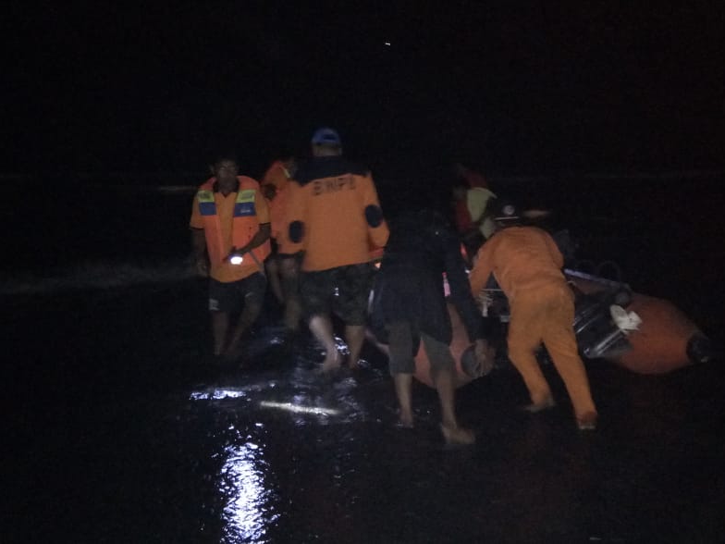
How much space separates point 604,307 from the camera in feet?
22.1

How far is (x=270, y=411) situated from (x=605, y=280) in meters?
2.60

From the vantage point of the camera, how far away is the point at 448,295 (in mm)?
7160

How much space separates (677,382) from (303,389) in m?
2.71

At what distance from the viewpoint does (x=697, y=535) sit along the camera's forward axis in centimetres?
453

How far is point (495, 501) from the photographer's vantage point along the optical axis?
4.96m

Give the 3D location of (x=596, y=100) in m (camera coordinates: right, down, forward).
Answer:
(13.00, -9.51, 53.14)

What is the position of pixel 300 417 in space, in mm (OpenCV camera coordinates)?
(-416, 972, 6424)

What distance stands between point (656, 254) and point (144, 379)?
28.7 ft

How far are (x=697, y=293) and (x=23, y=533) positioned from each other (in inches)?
306

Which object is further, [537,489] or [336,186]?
[336,186]

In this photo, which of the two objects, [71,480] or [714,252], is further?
[714,252]

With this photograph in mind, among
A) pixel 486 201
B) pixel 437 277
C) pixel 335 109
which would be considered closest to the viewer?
pixel 437 277

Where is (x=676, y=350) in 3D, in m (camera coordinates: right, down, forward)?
(2.24, 0.56, 6.82)

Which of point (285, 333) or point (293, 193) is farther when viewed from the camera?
point (285, 333)

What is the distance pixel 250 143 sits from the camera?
45.1 metres

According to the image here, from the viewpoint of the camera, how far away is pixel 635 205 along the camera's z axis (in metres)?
22.4

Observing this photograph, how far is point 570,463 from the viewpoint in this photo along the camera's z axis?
543cm

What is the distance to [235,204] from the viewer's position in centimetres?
747

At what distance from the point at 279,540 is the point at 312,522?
0.24 metres

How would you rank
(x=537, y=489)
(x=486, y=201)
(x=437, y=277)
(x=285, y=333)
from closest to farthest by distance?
(x=537, y=489), (x=437, y=277), (x=486, y=201), (x=285, y=333)

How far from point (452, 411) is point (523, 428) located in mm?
505

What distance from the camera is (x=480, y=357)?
6002mm
